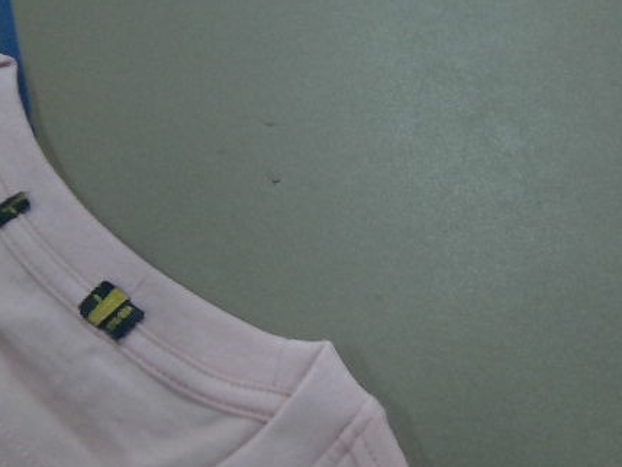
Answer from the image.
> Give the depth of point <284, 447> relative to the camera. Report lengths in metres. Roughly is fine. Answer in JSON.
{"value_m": 0.18}
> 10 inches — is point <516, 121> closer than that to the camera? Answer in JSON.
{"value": true}
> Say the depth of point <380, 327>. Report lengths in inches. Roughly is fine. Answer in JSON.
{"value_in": 7}
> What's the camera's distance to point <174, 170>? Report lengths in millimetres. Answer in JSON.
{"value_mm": 220}
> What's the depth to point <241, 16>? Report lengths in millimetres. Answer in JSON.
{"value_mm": 243}
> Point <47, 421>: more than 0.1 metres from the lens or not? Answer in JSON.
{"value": true}
